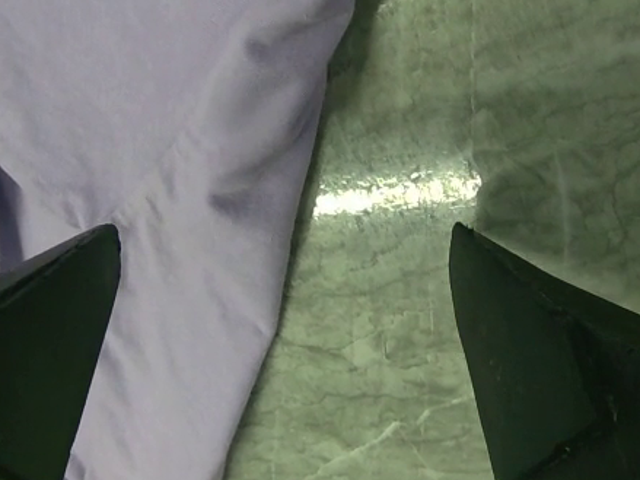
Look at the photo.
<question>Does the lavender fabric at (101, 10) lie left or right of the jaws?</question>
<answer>Left</answer>
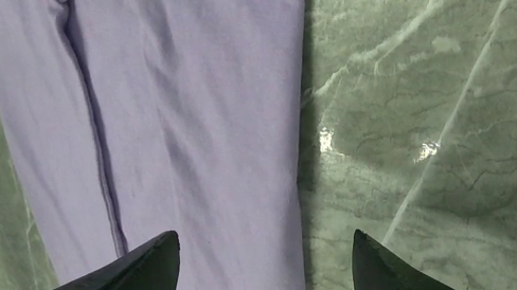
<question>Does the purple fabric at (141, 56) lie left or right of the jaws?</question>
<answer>Left</answer>
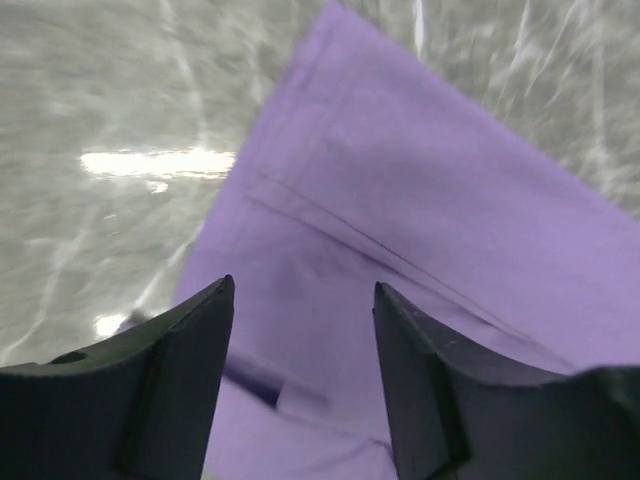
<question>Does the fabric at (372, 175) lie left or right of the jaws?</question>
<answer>Right</answer>
